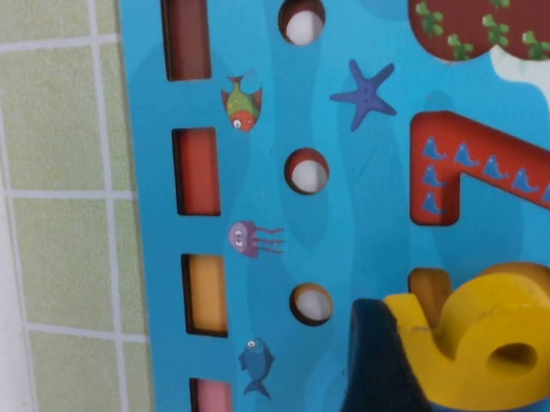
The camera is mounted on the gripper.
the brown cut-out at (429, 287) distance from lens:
13.1 cm.
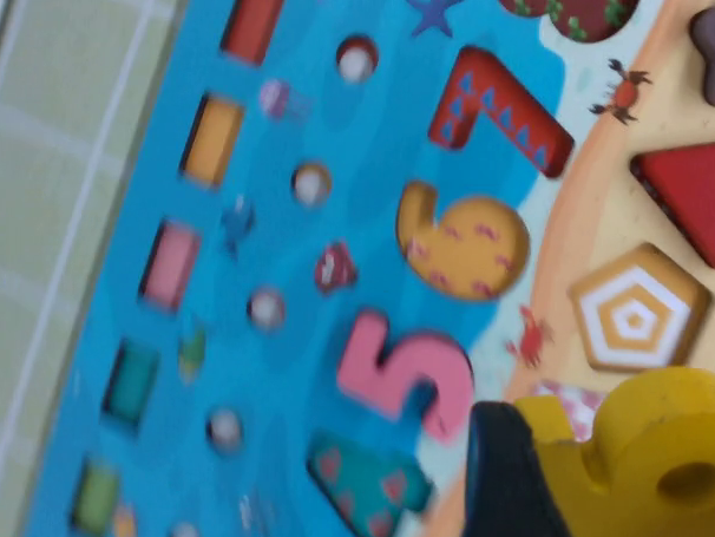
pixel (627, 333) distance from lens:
20.0 cm.
